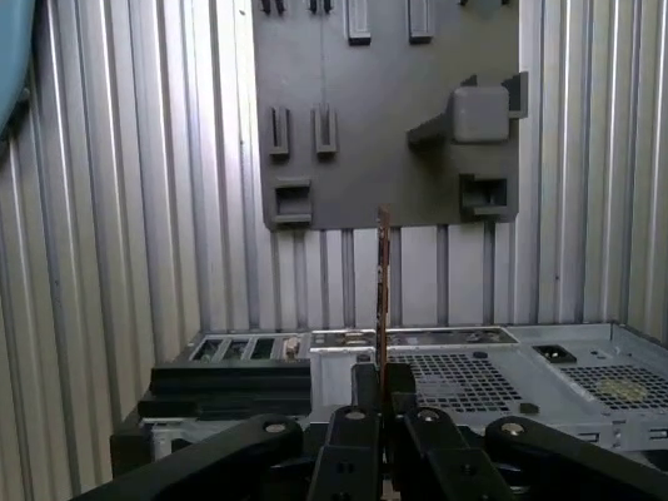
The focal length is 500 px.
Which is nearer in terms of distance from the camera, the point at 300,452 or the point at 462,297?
the point at 300,452

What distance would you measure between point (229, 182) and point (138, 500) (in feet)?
1.075

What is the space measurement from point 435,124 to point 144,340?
28.6 centimetres

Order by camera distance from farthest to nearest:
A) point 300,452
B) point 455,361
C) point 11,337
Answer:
1. point 11,337
2. point 455,361
3. point 300,452

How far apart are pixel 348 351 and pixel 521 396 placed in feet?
0.408

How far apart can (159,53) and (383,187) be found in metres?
0.202

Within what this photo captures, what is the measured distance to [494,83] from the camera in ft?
1.263

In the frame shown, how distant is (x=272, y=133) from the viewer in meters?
0.365

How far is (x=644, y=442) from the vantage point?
0.250m

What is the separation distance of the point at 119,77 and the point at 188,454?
35.7 cm

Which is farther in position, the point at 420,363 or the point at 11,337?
the point at 11,337

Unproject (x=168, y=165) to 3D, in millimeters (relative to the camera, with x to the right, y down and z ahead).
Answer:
(-131, -67, 392)

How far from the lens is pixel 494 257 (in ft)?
1.344

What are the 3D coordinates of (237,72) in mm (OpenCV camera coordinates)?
(-75, -139, 384)

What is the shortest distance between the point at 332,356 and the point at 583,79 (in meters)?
0.298

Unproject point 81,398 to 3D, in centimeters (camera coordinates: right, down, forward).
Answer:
(-21.1, 12.4, 41.3)

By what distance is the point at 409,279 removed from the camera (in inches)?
16.14

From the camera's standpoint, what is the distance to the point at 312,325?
0.412 m

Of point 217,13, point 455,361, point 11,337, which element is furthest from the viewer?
point 11,337

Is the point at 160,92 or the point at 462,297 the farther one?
the point at 462,297

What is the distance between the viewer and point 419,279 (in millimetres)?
410

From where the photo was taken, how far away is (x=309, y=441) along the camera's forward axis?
118 millimetres

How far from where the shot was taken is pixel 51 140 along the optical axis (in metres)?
0.386
